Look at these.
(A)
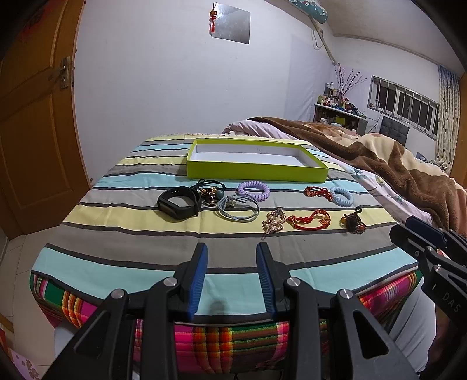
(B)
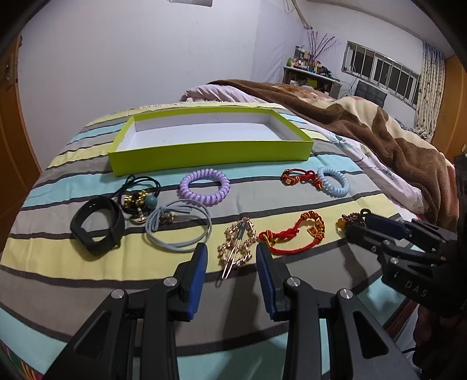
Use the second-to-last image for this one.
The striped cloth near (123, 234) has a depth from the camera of 189 mm.
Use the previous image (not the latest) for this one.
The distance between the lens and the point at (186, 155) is 416 mm.
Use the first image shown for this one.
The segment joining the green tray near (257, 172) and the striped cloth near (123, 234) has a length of 238 mm.
